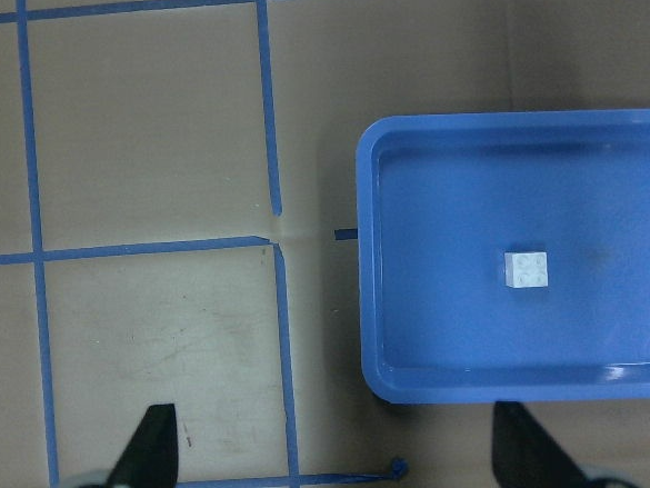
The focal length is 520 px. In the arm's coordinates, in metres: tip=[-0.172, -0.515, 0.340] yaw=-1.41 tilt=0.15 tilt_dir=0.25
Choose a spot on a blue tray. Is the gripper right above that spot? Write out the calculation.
Blue tray: at (461, 190)
Going straight down, the gripper lands at: (318, 294)
Error right in the picture: about 0.142 m
Error up in the picture: about 0.099 m
Picture right, in the arm's axes = (cos(yaw), sin(yaw)) = (cos(-1.41), sin(-1.41)) = (0.160, -0.987)
Picture up, in the arm's axes = (-sin(yaw), cos(yaw)) = (0.987, 0.160)
Move = error right * picture right + error up * picture up = 0.142 * (0.160, -0.987) + 0.099 * (0.987, 0.160) = (0.120, -0.124) m
Goal = tip + move = (-0.172, -0.515) + (0.120, -0.124) = (-0.052, -0.639) m
Distance to move = sqrt(0.120^2 + (-0.124)^2) = 0.173 m
Lined up (within 0.02 m)? 0.173 >= 0.02, so no
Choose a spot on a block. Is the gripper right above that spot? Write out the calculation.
Block: at (525, 268)
Going straight down, the gripper lands at: (318, 294)
Error right in the picture: about 0.193 m
Error up in the picture: about 0.022 m
Picture right, in the arm's axes = (cos(yaw), sin(yaw)) = (cos(-1.41), sin(-1.41)) = (0.160, -0.987)
Picture up, in the arm's axes = (-sin(yaw), cos(yaw)) = (0.987, 0.160)
Move = error right * picture right + error up * picture up = 0.193 * (0.160, -0.987) + 0.022 * (0.987, 0.160) = (0.053, -0.187) m
Goal = tip + move = (-0.172, -0.515) + (0.053, -0.187) = (-0.119, -0.702) m
Distance to move = sqrt(0.053^2 + (-0.187)^2) = 0.194 m
Lined up (within 0.02 m)? 0.194 >= 0.02, so no
